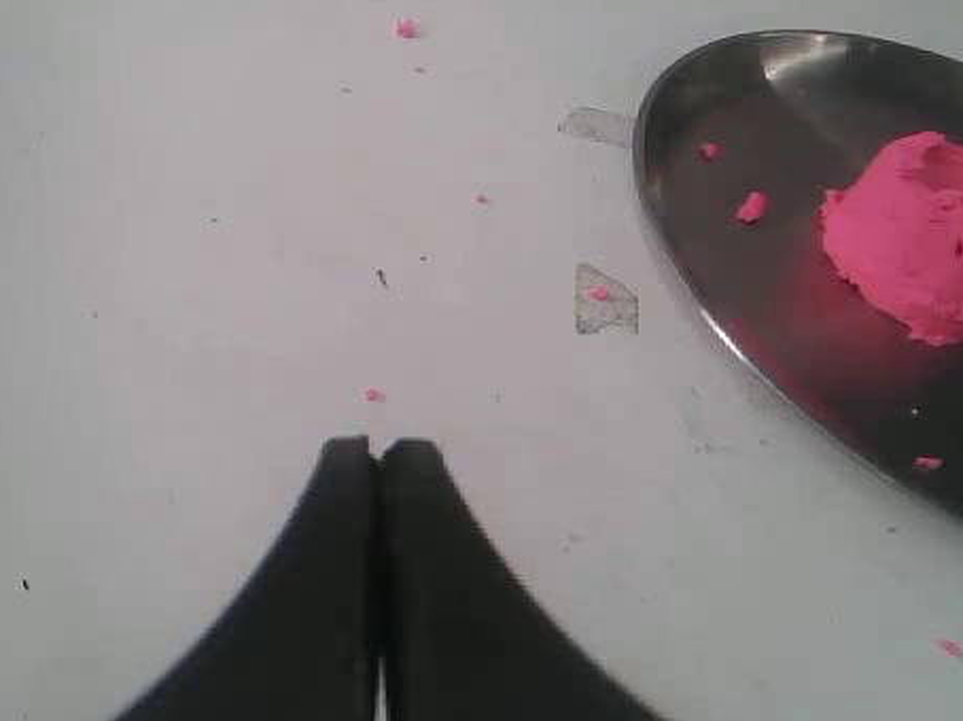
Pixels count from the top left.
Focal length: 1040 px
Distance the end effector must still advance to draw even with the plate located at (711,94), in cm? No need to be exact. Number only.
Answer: 31
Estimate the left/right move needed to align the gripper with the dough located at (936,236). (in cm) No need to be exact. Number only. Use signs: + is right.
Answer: 18
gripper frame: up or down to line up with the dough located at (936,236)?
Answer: down
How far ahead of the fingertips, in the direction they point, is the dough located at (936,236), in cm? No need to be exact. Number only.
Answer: 21
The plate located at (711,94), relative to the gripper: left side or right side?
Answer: right
